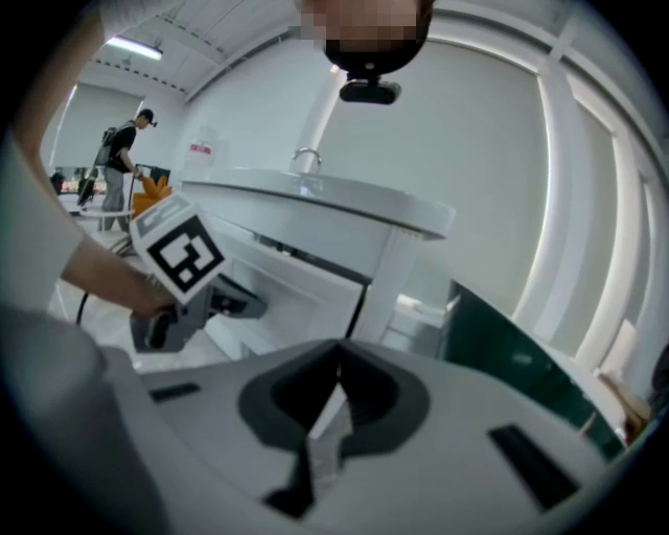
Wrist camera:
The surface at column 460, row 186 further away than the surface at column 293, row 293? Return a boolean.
true
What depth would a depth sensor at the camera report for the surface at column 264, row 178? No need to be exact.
around 29 cm
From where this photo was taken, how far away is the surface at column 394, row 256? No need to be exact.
around 23 cm
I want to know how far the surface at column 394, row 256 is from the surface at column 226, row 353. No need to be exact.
around 63 cm
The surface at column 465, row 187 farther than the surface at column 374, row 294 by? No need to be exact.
around 37 cm
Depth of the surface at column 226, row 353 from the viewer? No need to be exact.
around 45 cm
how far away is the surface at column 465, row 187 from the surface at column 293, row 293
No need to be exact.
around 92 cm
